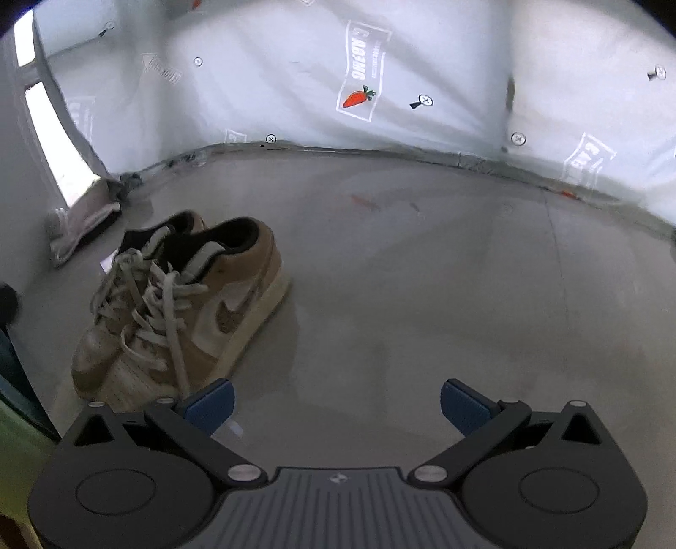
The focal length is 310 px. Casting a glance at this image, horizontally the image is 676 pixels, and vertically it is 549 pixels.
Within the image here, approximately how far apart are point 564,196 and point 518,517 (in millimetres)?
642

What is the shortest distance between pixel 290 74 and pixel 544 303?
0.651m

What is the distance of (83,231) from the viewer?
0.532 m

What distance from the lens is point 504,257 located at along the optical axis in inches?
14.09

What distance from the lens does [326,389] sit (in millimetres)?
268

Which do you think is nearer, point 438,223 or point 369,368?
point 369,368

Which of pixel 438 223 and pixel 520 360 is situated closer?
pixel 520 360

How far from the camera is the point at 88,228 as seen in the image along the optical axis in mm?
542

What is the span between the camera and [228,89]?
2.040ft

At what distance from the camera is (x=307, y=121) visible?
24.59 inches

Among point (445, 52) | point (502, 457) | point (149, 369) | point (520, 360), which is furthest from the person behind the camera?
point (445, 52)

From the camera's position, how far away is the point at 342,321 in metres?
0.319

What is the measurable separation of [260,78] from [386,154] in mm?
349

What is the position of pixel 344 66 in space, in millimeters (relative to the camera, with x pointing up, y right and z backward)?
(477, 22, -491)

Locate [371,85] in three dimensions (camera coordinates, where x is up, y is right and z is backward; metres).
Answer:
(0.436, 0.074, -0.504)

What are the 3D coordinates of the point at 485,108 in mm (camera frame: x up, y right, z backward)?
(367, 280, -446)

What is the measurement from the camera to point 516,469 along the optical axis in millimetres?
53

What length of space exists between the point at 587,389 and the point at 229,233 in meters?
0.390

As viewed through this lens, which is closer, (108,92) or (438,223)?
(438,223)

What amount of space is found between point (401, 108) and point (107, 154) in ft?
2.432

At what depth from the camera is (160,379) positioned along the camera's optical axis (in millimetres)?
221

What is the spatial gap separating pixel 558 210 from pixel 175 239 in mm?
577

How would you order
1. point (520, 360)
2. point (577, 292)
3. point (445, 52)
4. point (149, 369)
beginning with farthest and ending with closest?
point (445, 52) → point (577, 292) → point (520, 360) → point (149, 369)
